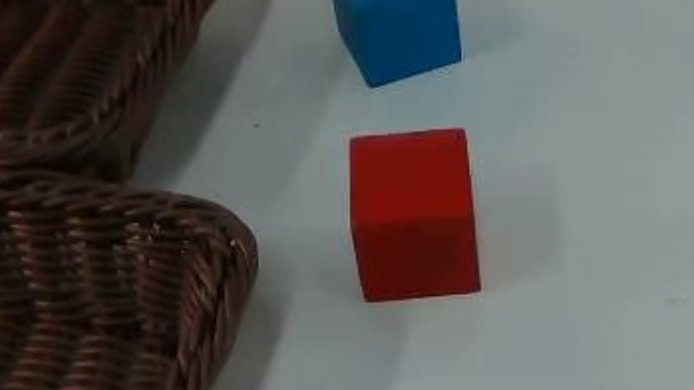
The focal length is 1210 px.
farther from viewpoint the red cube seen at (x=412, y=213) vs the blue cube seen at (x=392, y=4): the blue cube
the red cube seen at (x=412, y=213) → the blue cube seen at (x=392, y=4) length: 5.3 inches
